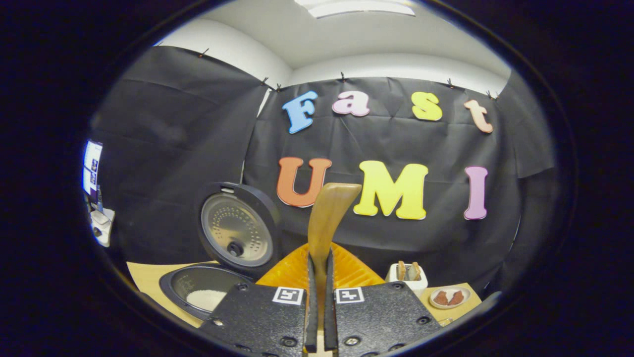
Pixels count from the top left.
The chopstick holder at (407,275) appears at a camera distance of 15.2 inches.
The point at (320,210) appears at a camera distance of 4.4 inches.
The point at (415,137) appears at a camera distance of 28.5 inches.
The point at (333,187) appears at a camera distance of 4.4 inches.
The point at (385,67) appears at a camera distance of 42.0 inches.
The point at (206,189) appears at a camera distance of 12.7 inches.
